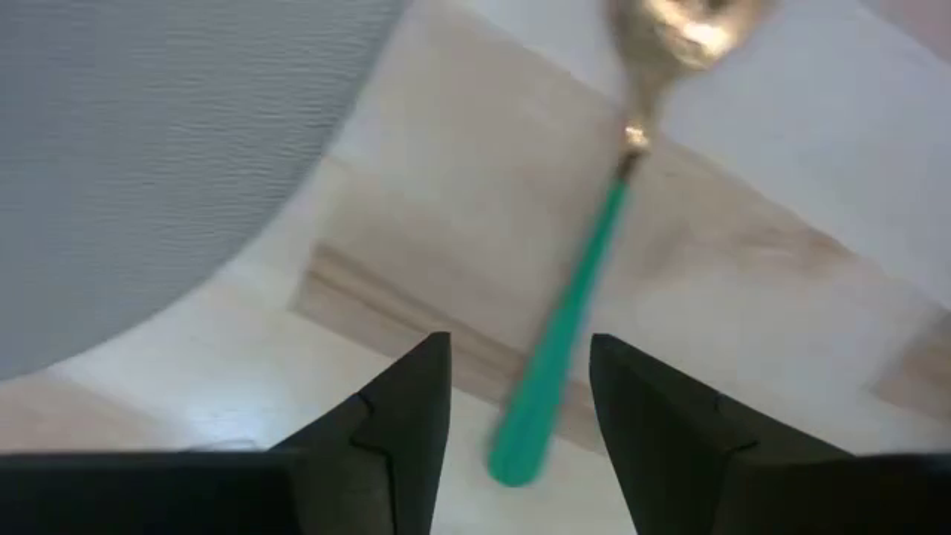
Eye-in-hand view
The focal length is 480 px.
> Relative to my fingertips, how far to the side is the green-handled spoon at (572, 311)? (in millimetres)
right 14
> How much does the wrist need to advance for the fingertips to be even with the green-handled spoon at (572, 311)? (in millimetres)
17
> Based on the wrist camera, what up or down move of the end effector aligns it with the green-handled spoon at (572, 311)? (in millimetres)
up 1
